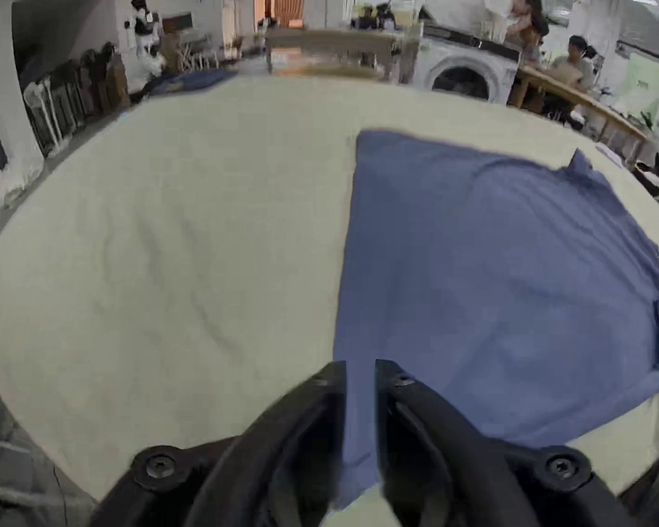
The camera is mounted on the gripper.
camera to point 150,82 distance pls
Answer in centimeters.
~216.6 centimeters
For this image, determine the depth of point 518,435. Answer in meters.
~0.136 meters
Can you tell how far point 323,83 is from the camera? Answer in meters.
~0.688 meters
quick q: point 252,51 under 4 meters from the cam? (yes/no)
yes
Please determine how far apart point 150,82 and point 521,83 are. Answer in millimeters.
~3656 millimeters
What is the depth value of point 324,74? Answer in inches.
~52.5 inches
